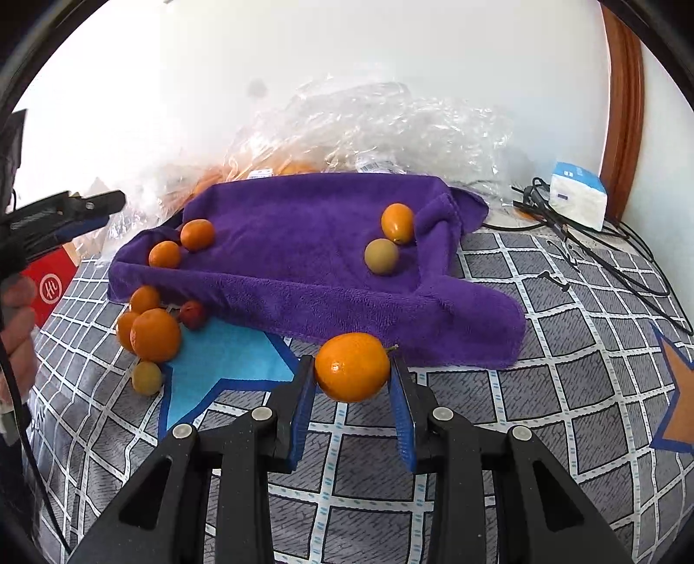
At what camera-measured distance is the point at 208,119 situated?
384 millimetres

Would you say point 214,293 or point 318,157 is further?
point 318,157

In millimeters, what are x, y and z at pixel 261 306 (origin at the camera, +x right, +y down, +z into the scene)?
(-59, 7, 164)

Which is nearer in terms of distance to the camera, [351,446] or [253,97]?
[351,446]

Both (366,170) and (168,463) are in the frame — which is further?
(366,170)

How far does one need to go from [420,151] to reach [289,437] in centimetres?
36.8

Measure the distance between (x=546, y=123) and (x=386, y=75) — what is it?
0.935 feet

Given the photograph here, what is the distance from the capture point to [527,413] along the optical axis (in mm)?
111

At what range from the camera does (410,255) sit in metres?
0.214

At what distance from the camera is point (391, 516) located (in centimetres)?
8.8

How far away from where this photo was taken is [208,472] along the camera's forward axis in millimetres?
59

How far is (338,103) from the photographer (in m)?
0.340

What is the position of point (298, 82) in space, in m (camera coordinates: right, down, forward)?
(-0.090, -0.352, 0.333)

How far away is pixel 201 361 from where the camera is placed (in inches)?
6.35

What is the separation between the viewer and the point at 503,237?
0.744 ft

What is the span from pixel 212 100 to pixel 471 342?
562 millimetres

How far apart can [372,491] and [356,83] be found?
484 mm

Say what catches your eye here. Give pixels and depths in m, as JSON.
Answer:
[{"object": "purple towel", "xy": [304, 243], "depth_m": 0.248}, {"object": "orange", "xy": [352, 367], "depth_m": 0.102}]
